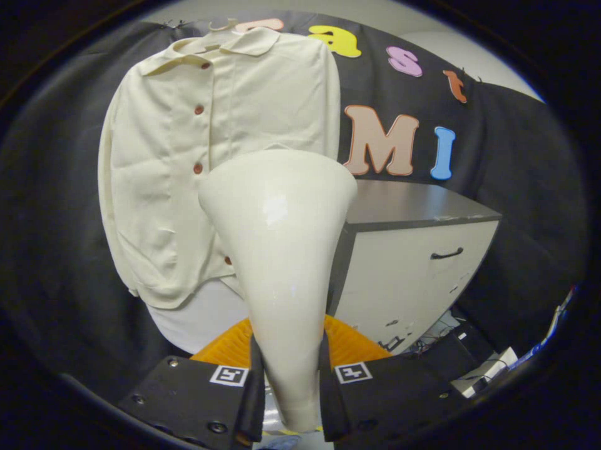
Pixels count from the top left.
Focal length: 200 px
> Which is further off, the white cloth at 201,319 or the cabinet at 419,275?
The cabinet is the farther one.
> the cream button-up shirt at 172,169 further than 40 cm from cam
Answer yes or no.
no
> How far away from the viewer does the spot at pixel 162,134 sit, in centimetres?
Depth: 22.4 cm.
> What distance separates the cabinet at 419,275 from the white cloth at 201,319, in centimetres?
Close to 45.9 cm.
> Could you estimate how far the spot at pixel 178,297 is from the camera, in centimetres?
The camera is 28.9 cm from the spot at pixel 178,297.
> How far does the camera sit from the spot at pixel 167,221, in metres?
I'd estimate 0.264 m.
